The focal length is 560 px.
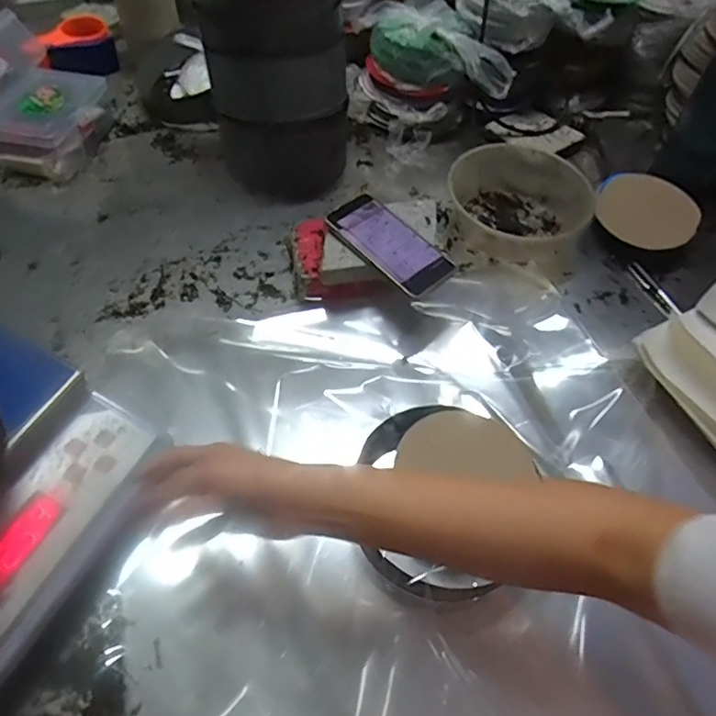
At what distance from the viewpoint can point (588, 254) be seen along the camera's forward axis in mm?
818

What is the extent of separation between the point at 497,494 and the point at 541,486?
0.099 ft

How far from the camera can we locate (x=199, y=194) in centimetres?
85.6

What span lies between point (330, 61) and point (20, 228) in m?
0.490

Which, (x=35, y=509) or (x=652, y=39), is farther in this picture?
(x=652, y=39)

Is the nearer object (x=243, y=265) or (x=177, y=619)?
(x=177, y=619)

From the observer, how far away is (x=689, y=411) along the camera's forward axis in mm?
636

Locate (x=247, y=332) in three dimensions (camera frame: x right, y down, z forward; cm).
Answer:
(-13.8, -3.2, 70.2)

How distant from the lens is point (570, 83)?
1.042m

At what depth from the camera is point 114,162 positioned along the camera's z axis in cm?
87.7

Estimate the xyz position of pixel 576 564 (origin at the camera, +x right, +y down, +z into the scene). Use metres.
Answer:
(0.146, 0.138, 0.376)

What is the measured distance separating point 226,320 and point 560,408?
16.56 inches

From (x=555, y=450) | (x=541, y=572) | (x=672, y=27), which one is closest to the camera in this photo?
(x=541, y=572)

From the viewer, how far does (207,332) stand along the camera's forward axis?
27.64 inches

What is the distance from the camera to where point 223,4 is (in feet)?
2.227

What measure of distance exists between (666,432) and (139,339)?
634 millimetres

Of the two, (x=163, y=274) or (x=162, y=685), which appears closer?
(x=162, y=685)

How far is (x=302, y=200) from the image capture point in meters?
0.855

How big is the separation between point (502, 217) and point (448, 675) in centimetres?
61.8

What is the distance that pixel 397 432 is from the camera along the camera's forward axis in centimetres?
58.8

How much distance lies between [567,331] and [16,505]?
634 millimetres

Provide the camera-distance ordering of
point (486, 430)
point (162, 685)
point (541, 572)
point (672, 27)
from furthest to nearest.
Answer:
point (672, 27) → point (486, 430) → point (162, 685) → point (541, 572)

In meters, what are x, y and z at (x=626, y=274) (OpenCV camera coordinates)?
(0.381, -0.119, 0.797)
